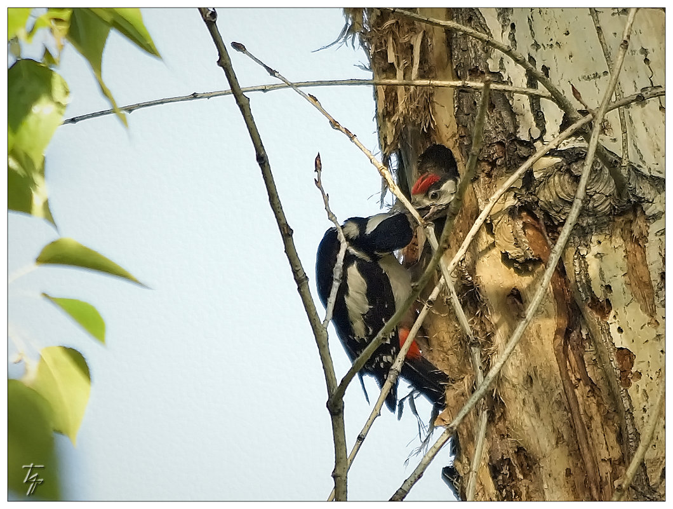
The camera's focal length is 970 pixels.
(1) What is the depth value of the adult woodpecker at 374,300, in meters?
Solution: About 0.781 m.
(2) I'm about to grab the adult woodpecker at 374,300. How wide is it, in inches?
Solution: 2.5 in
